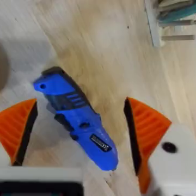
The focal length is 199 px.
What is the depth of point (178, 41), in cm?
41.1
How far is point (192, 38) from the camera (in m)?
0.316
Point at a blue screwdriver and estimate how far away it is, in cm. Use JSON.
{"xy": [77, 126], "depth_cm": 26.3}
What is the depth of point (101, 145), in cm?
27.7
